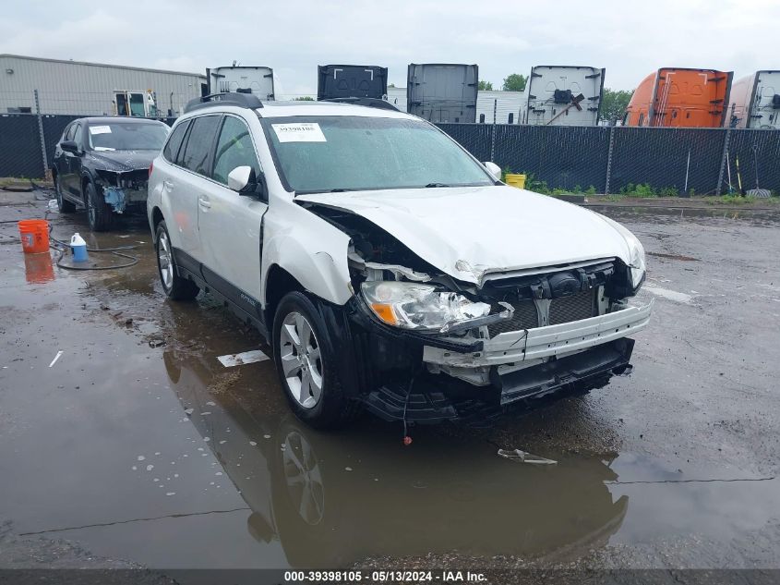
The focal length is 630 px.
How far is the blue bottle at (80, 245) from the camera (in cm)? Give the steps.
Edges: (75, 232), (81, 262)
Real size: about 38.6 cm
Apparent size = sqrt((81 - 75)^2 + (262 - 232)^2) = 31 px
Depth = focal length * real size / apparent size = 630 * 38.6 / 31 = 784.5 cm
